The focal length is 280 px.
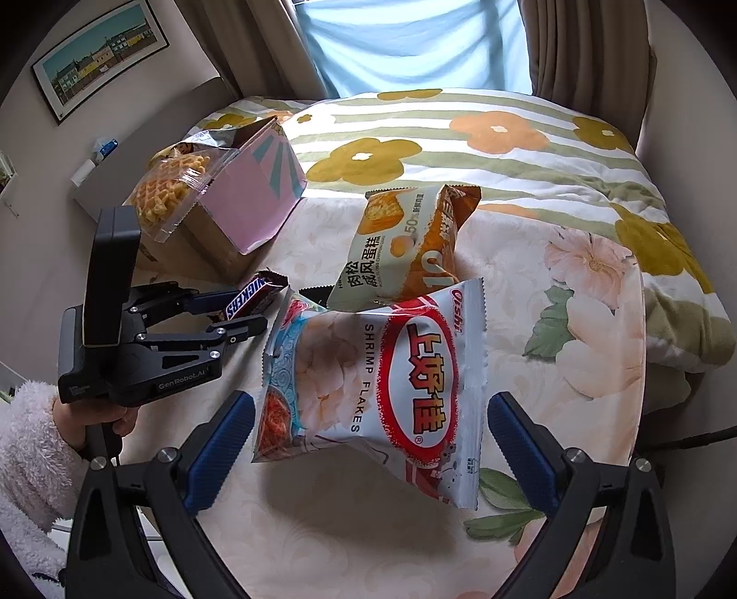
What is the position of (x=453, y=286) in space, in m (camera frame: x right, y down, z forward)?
(0.047, -0.016, 0.153)

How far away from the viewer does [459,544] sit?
4.72 inches

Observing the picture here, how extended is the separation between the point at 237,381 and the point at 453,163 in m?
0.648

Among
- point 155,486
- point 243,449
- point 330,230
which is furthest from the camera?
point 330,230

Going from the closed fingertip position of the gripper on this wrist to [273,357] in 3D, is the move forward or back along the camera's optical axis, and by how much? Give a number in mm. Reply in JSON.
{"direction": "forward", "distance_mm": 21}

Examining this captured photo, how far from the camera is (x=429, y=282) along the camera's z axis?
0.551 feet

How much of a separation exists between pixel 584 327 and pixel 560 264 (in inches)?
2.32

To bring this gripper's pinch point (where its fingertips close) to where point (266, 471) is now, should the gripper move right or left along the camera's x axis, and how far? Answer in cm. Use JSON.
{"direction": "left", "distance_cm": 7.5}

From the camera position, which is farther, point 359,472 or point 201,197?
point 201,197

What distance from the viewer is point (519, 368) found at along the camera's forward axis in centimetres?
16.6

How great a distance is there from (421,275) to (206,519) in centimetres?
25.1

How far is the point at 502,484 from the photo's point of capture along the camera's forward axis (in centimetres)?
13.3

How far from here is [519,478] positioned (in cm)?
7.5

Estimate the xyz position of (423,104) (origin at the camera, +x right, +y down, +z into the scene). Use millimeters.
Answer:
(192, -743, 786)

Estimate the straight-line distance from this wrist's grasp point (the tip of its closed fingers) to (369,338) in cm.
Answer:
2.6

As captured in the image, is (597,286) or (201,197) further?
(201,197)

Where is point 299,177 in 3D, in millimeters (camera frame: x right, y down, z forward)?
(-86, -171, 315)

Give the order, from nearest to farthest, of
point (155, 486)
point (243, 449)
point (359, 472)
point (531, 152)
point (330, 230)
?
point (155, 486) < point (359, 472) < point (243, 449) < point (330, 230) < point (531, 152)

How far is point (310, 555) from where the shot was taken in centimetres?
13.3

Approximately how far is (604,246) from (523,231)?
0.084 m

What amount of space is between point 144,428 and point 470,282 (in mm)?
334

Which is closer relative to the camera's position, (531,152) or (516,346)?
(516,346)

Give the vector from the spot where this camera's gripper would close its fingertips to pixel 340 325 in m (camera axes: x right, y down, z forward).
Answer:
(-0.015, -0.031, 0.005)

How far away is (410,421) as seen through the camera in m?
0.112

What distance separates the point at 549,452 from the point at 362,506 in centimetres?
12.5

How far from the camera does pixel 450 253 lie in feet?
0.579

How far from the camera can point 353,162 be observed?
0.673 metres
